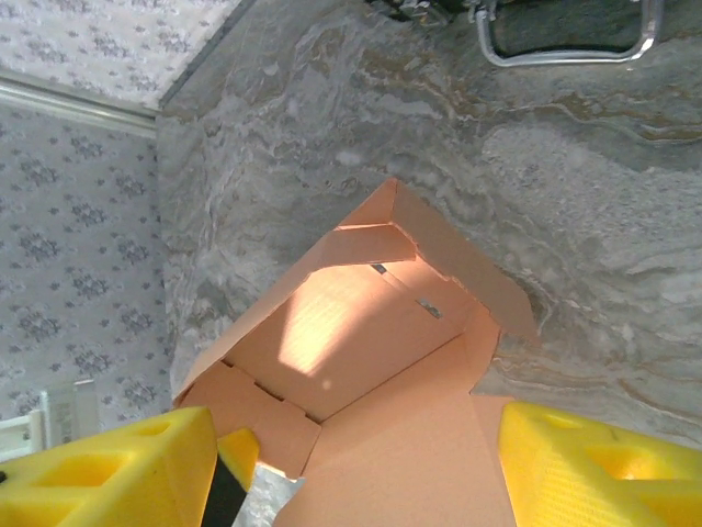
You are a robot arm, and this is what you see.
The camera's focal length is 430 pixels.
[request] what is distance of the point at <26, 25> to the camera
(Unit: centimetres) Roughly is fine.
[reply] That's 55cm.
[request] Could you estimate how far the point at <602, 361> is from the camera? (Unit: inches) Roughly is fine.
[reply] The depth is 10in.
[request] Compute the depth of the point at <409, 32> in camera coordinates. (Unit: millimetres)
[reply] Depth: 349mm.
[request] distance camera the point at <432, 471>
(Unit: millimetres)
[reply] Depth: 208mm.
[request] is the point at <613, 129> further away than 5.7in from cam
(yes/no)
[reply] Yes
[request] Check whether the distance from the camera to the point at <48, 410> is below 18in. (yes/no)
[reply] Yes
